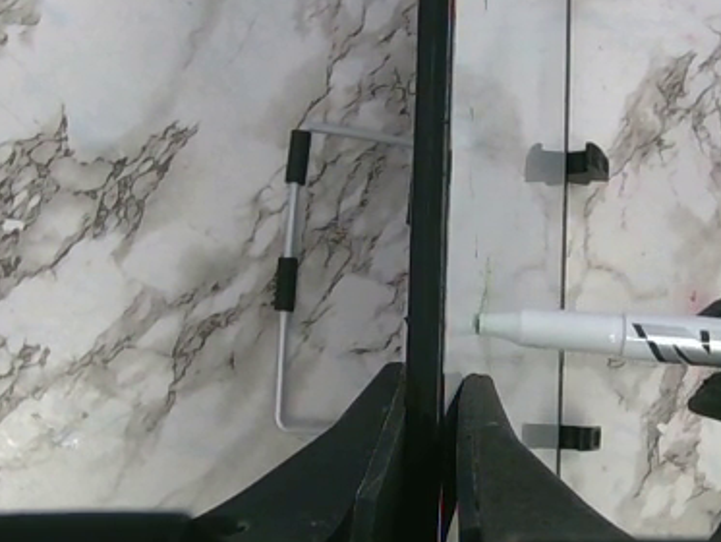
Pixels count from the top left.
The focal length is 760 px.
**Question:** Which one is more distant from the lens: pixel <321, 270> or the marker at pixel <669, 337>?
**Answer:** pixel <321, 270>

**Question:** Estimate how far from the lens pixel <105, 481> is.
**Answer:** 0.356 m

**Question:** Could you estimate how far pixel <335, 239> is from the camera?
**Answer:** 0.392 m

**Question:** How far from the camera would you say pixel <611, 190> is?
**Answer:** 0.436 m

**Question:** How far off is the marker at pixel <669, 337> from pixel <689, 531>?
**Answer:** 0.352 m

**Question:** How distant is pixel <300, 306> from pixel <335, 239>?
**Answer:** 0.039 m

